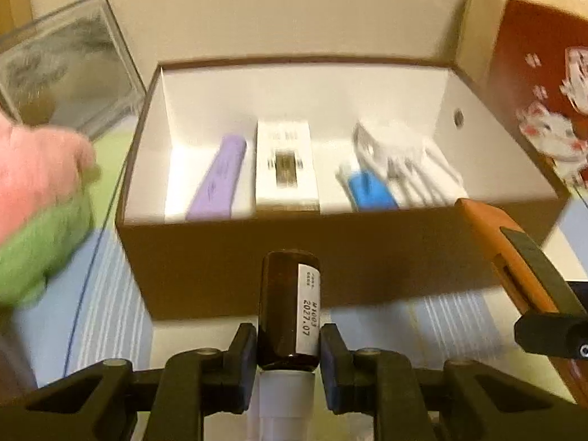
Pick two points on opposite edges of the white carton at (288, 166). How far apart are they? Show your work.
Real span ≈ 5.7 cm
Opposite edges: (255, 166), (313, 166)
Span in pixels = 313 − 255 = 58 px
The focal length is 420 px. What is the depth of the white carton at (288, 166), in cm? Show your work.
Distance from the camera = focal length × real span ÷ span in pixels = 420 × 5.7 ÷ 58 = 41.3 cm
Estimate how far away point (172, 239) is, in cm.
25.1
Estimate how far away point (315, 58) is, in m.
0.426
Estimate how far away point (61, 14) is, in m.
0.413
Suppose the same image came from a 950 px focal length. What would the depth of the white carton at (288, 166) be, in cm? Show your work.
Distance from the camera = focal length × real span ÷ span in pixels = 950 × 5.7 ÷ 58 = 93.4 cm
